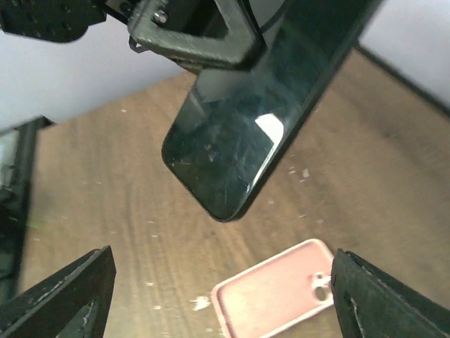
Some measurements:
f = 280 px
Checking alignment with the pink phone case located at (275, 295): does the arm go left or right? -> Right.
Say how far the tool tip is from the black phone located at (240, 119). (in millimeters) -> About 68mm.
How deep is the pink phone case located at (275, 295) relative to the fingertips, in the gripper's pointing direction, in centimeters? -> About 16.1cm.
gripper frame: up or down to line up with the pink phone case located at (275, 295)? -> Down.
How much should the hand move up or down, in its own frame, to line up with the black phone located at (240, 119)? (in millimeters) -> Up: 37mm.
